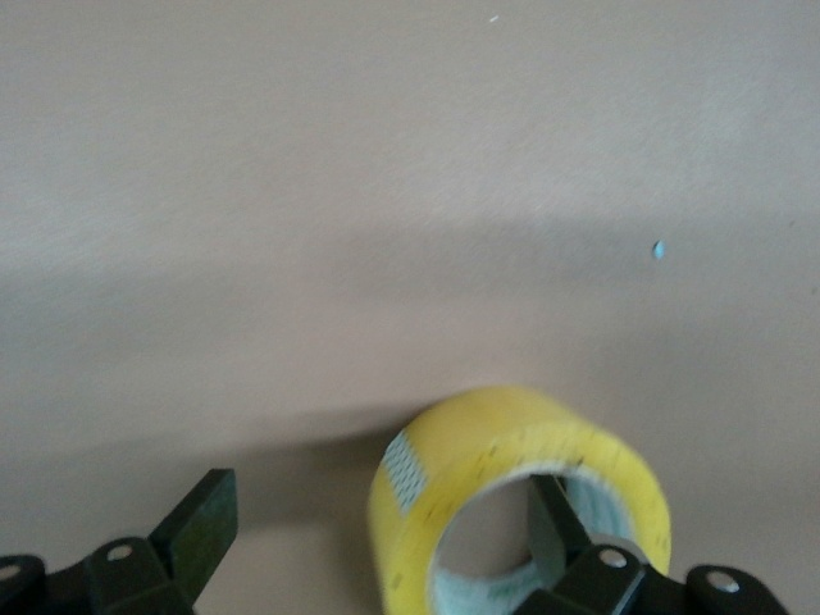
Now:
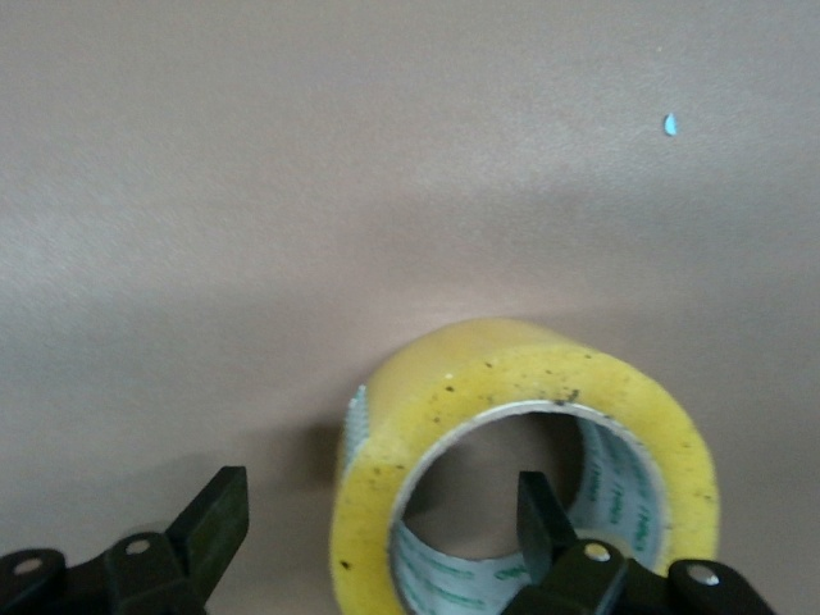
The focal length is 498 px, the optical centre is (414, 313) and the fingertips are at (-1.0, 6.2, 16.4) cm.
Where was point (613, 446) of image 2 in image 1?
[596, 505]
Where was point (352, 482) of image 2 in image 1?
[410, 519]
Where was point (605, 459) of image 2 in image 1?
[587, 516]
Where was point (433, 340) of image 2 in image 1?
[468, 403]
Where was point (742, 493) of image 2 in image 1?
[683, 540]
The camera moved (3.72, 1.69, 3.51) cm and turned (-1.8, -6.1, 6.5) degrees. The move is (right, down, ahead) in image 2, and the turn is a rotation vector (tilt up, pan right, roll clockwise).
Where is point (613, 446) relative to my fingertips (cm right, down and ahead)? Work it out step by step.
Match in image 1: (596, 505)
Lens distortion: small
Without the rotation = (596, 505) rotated by (1.8, 6.1, -6.5) degrees = (677, 470)
Shift in x = 677 - 613 = 64 px
Pixels from centre = 677 - 414 = 263 px
Depth = (focal length × move right - pixels from centre × move ahead) / shift = (498 × 3.72 - 263 × 3.51) / 64 = (1852.56 - 923.13) / 64 = 929.43 / 64 = 14.5 cm
Right of the camera = (x - centre x) × depth / focal length = (613 - 414) × 14.5 / 498 = 5.8 cm
Down from the camera = (y - centre y) × depth / focal length = (446 - 313) × 14.5 / 498 = 3.9 cm
Offset = (right, down, depth) - fingertips = (5.8, 3.9, 14.5) - (-1.0, 6.2, 16.4) = (6.8, -2.3, -1.9) cm
Between the fingers? no
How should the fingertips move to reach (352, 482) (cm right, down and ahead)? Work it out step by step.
Match in image 1: (410, 519)
Lens distortion: small
Without the rotation = (410, 519) rotated by (1.8, 6.1, -6.5) degrees = (485, 498)
Shift in x = 485 - 352 = 133 px
Pixels from centre = 485 - 414 = 71 px
Depth = (focal length × move right - pixels from centre × move ahead) / shift = (498 × 3.72 - 71 × 3.51) / 133 = (1852.56 - 249.21) / 133 = 1603.35 / 133 = 12.1 cm
Right of the camera = (x - centre x) × depth / focal length = (352 - 414) × 12.1 / 498 = -1.5 cm
Down from the camera = (y - centre y) × depth / focal length = (482 - 313) × 12.1 / 498 = 4.1 cm
Offset = (right, down, depth) - fingertips = (-1.5, 4.1, 12.1) - (-1.0, 6.2, 16.4) = (-0.5, -2.1, -4.3) cm
Between the fingers? no
